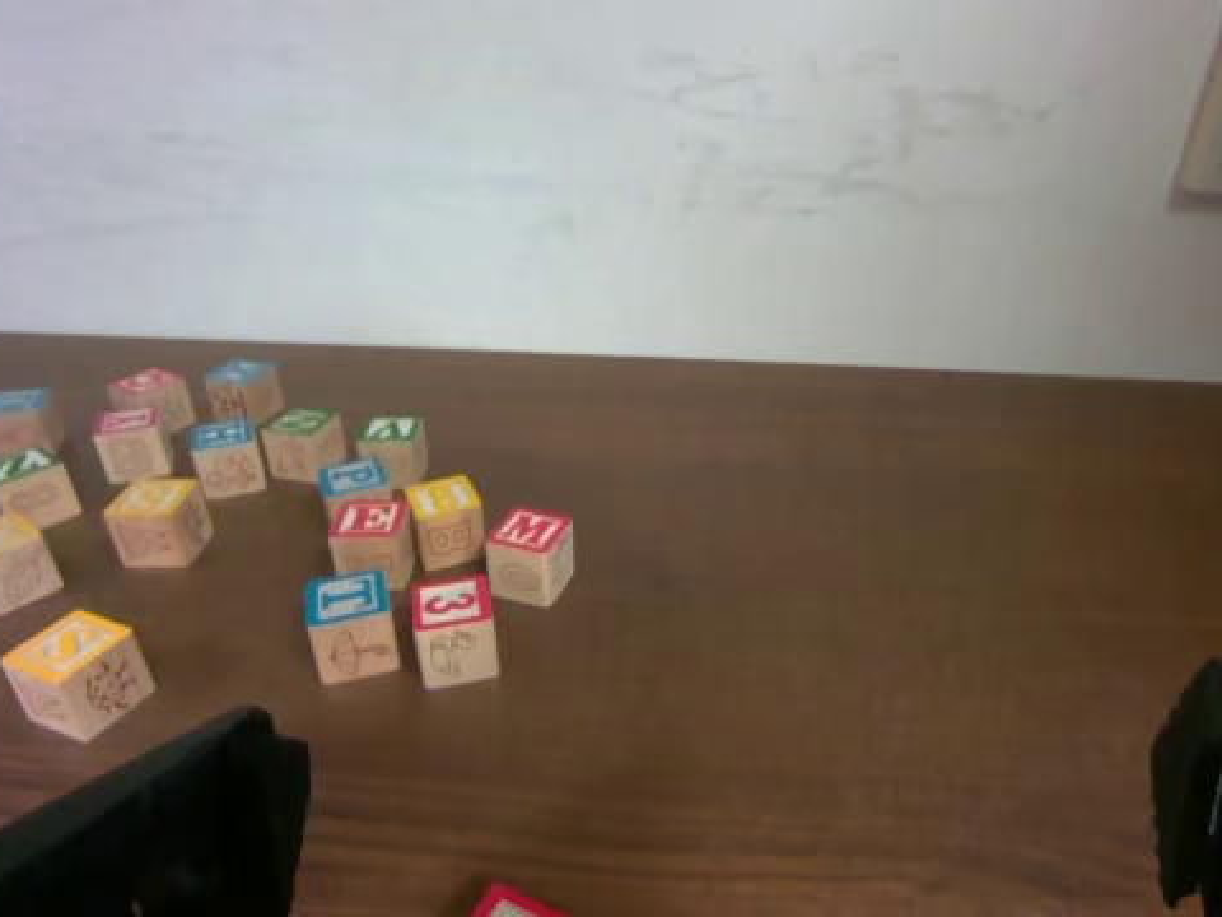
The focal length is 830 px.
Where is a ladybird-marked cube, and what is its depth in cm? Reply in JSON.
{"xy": [80, 676], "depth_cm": 29.3}
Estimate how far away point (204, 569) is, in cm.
39.1
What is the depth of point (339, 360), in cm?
61.4
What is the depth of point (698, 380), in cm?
60.7
